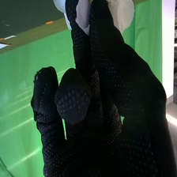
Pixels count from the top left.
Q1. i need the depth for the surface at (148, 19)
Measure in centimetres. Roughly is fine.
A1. 88 centimetres

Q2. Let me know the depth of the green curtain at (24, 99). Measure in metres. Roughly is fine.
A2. 0.67 metres

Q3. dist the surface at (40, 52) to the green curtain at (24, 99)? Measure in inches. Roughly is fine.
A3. 9 inches

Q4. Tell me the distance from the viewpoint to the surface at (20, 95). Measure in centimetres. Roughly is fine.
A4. 66 centimetres

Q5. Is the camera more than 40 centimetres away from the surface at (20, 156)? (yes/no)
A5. yes

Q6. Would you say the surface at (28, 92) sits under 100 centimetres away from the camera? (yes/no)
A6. yes

